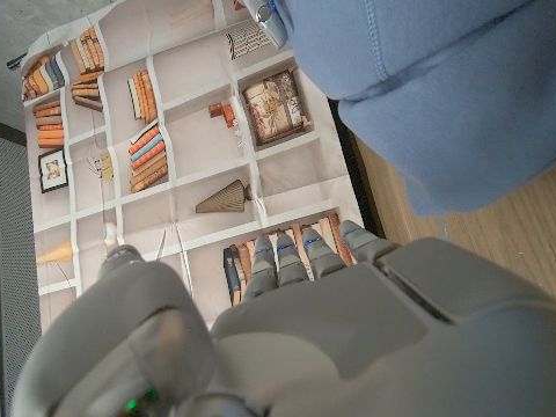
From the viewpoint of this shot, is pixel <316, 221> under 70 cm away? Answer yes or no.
Yes.
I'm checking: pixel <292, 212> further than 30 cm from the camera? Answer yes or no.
Yes.
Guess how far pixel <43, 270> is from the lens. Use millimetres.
603 mm.
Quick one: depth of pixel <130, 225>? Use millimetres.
593 mm.
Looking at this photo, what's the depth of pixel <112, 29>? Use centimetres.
70.7 cm.
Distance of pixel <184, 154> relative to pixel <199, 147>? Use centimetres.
4.2 cm.
